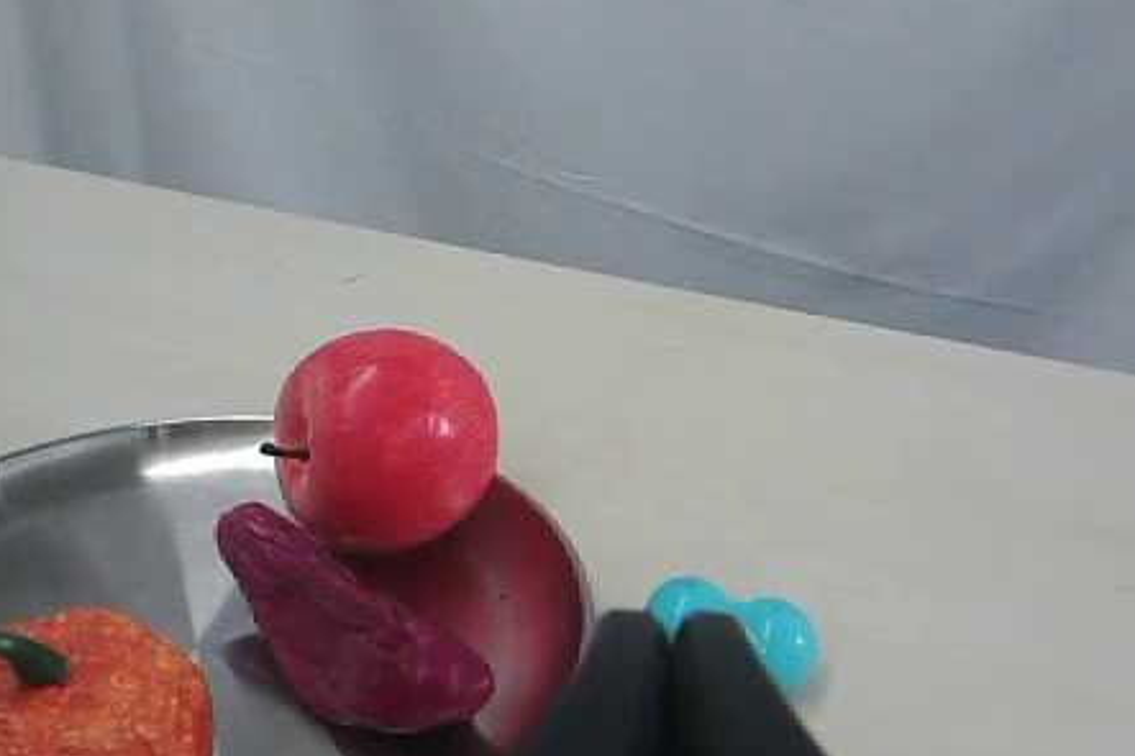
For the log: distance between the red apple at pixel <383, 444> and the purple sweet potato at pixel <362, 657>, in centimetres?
It comes to 8.0cm.
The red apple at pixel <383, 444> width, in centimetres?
About 8.0cm.
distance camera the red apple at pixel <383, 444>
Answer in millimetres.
About 432mm.
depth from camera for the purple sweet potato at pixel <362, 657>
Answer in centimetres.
About 38.0cm from the camera.
